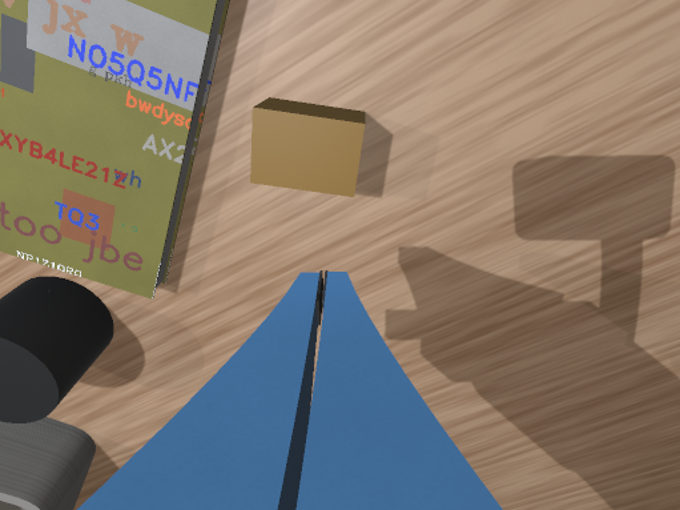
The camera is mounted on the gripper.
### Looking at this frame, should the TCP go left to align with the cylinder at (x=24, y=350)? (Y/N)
Y.

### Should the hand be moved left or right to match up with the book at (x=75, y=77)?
left

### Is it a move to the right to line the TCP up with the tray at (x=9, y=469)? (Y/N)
N.

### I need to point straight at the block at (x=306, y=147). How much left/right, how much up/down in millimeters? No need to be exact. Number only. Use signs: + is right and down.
(-9, -29)

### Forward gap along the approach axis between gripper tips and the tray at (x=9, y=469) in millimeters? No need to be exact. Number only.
51

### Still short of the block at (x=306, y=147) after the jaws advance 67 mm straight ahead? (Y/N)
N.

